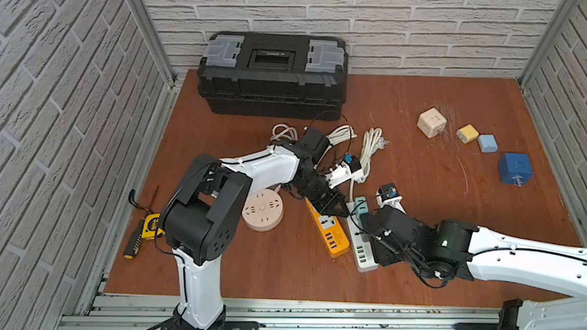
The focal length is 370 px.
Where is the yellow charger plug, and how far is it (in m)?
(466, 134), 1.073 m
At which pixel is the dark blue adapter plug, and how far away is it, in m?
(515, 169), 0.963 m
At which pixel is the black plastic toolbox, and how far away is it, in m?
(268, 76), 0.998 m
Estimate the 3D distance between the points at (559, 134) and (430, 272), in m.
0.763
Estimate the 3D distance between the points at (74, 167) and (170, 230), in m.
0.439
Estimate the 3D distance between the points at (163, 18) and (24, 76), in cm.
48.3
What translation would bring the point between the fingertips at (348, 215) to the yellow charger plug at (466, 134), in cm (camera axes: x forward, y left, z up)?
17.9, -35.1, 18.4
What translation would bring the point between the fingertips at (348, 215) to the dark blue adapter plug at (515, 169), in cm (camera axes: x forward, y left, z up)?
6.9, -43.6, 10.0
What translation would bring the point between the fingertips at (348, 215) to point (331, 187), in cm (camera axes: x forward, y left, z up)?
-5.6, 4.0, 7.9
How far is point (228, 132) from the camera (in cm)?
109.2
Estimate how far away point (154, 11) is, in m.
1.077
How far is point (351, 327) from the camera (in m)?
0.787
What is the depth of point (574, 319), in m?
0.546
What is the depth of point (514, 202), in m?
0.960
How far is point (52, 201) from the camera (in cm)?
74.6
